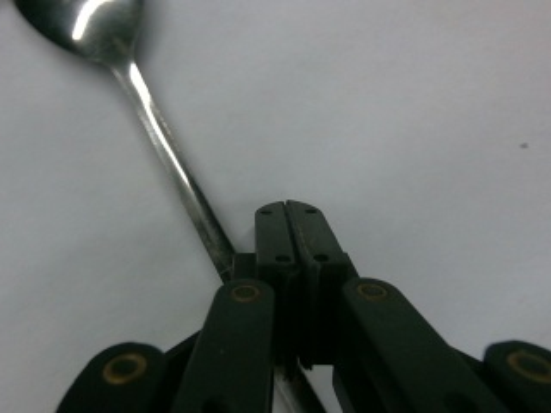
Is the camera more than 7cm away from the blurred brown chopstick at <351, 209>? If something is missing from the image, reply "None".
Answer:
None
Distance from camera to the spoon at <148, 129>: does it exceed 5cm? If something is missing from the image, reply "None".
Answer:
yes
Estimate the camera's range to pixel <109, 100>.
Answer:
10.5cm
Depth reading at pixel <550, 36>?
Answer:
12.4cm
